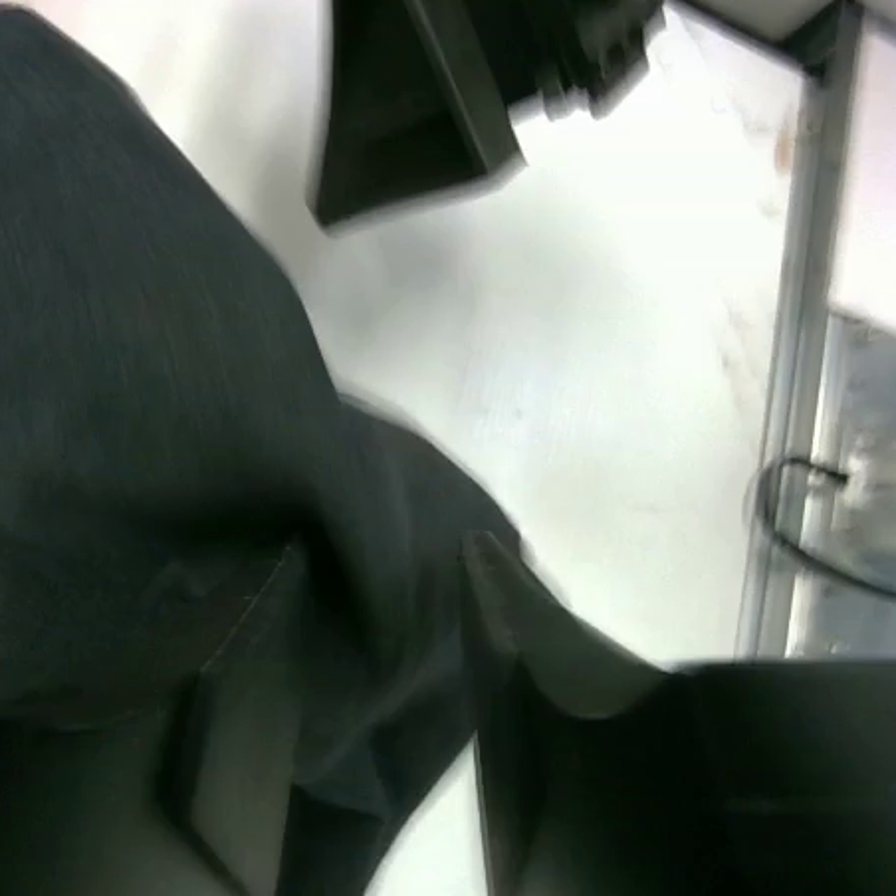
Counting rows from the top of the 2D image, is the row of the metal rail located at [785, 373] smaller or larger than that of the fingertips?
Smaller
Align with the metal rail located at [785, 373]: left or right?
right
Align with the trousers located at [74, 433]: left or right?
left
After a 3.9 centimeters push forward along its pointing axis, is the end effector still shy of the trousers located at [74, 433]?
No
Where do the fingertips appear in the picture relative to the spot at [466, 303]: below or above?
Below
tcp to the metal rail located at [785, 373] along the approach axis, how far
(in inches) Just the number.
9.1
